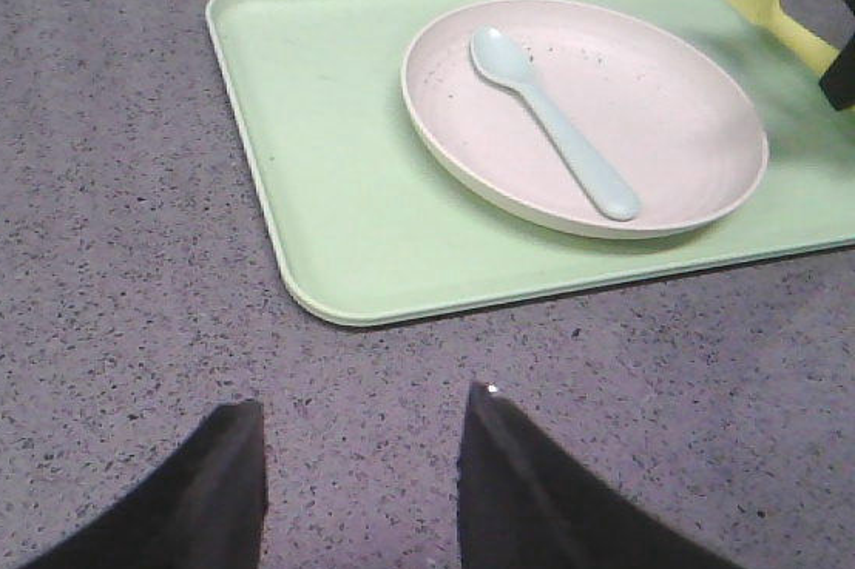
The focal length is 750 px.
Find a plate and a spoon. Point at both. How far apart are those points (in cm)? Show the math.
Plate: at (661, 110), depth ≈ 44.9 cm
Spoon: at (500, 59), depth ≈ 45.2 cm
Offset in the image plane ≈ 9.9 cm
Depth offset = 45.2 − 44.9 = 0.3 cm
Total distance = √(offset in the image plane² + depth offset²) = √(9.9² + 0.3²) = 9.9 cm
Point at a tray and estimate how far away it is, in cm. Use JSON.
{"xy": [383, 241], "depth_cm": 36.3}
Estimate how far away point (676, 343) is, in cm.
34.7
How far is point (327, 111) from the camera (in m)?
0.421
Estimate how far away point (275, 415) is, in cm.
29.8
